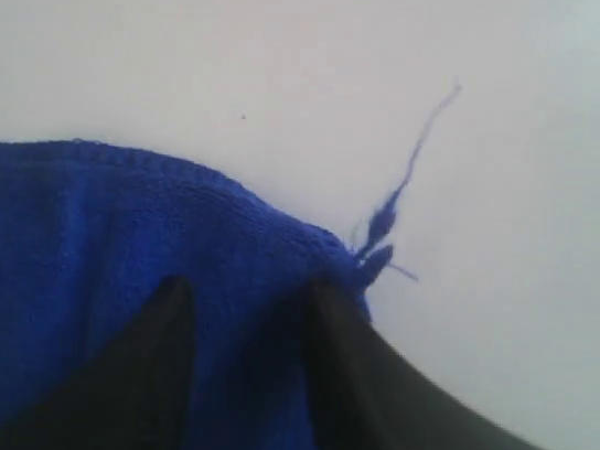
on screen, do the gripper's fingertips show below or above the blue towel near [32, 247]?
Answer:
below
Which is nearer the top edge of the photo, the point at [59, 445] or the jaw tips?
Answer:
the jaw tips
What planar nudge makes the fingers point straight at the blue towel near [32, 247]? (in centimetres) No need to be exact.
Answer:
5 to the left; 1 up
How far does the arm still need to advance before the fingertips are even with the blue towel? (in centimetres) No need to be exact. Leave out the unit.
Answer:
2
